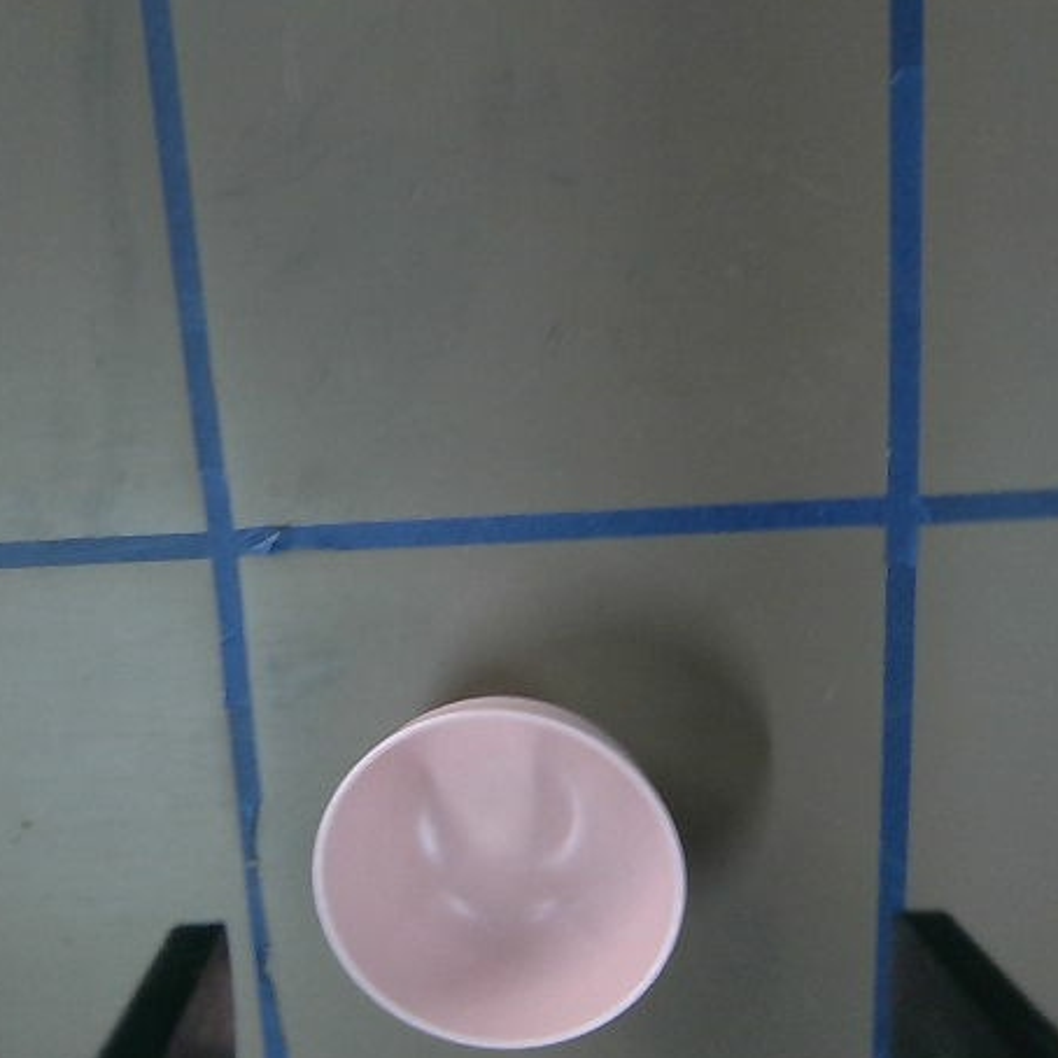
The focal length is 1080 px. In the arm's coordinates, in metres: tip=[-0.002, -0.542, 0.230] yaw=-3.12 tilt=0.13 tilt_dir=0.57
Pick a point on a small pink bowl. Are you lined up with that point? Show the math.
Small pink bowl: pixel (502, 870)
Where the gripper would land: (584, 607)
Offset right in the picture ≈ -0.030 m
Offset up in the picture ≈ -0.099 m
Picture right, in the arm's axes = (cos(yaw), sin(yaw)) = (cos(-3.12), sin(-3.12)) = (-1.000, -0.022)
Picture up, in the arm's axes = (-sin(yaw), cos(yaw)) = (0.022, -1.000)
Move = offset right × picture right + offset up × picture up = -0.030 × (-1.000, -0.022) + (-0.099) × (0.022, -1.000) = (0.028, 0.100) m
Target = tip + move = (-0.002, -0.542) + (0.028, 0.100) = (0.026, -0.442) m
Length of the move = √(0.028² + 0.100²) = 0.104 m
Lined up (within 0.02 m)? 0.104 ≥ 0.02, so no
